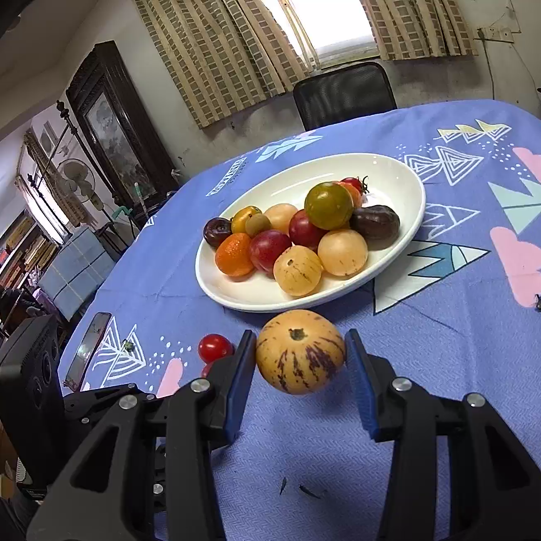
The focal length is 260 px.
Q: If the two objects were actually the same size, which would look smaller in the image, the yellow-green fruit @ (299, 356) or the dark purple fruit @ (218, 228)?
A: the dark purple fruit
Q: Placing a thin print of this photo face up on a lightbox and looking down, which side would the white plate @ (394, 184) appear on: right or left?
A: right
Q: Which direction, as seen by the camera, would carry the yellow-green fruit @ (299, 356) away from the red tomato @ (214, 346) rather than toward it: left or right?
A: right
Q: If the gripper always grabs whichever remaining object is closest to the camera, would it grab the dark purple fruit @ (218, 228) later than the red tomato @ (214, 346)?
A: yes
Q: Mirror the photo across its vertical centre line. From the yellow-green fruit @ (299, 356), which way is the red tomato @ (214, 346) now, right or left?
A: right
